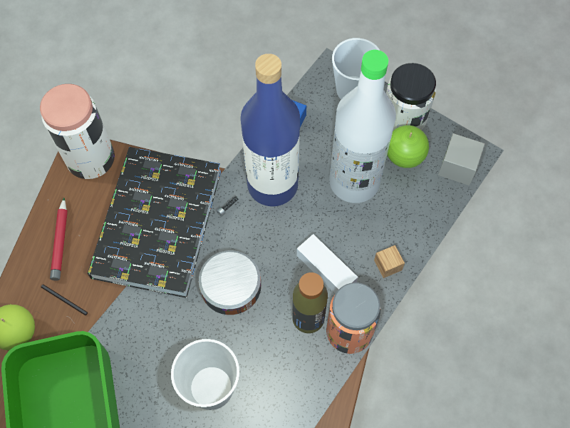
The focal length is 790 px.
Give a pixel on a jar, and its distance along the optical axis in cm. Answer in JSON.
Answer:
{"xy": [412, 94], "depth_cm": 111.6}

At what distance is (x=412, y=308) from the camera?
203.3 centimetres

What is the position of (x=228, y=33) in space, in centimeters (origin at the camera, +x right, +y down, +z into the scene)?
(-17.2, -54.8, 239.4)

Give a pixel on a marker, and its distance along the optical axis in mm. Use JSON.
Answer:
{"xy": [58, 242], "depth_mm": 1119}

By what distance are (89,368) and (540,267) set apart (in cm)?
139.1

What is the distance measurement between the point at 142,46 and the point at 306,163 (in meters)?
1.348

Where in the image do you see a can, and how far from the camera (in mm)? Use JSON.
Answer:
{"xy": [230, 282], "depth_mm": 1069}

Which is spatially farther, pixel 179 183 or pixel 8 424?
pixel 179 183

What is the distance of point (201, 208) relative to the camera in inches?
44.41

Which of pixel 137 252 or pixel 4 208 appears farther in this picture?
pixel 4 208

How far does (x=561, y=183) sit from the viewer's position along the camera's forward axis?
218.1 centimetres

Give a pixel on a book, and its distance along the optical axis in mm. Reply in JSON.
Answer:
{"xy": [156, 222], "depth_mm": 1119}

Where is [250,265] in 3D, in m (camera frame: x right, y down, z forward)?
(-0.047, 0.070, 1.080)

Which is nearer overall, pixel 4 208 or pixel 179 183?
pixel 179 183

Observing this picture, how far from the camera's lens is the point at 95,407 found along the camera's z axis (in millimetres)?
1032

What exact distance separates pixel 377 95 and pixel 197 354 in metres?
0.396

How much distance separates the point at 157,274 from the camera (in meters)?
1.087

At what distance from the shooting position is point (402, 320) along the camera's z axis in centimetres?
201.9

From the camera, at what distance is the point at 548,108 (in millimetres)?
2281

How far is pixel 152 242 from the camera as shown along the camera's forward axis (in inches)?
43.55

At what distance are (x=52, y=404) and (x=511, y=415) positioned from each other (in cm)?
125.8
